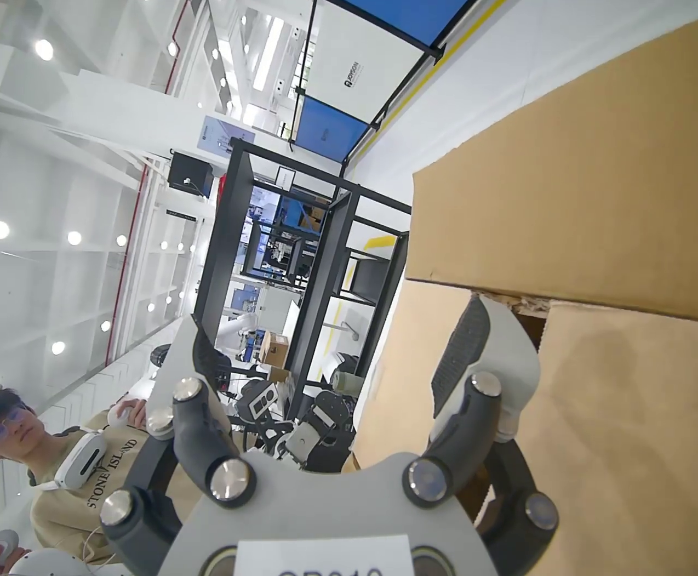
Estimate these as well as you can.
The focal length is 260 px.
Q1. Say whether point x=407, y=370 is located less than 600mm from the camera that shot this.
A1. yes

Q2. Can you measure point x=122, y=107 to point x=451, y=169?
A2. Just about 3697mm.

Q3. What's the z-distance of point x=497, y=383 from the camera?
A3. The depth is 71mm.

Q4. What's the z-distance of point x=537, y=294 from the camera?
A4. Its depth is about 149mm.

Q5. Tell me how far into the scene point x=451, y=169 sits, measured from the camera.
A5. Somewhere near 228mm.

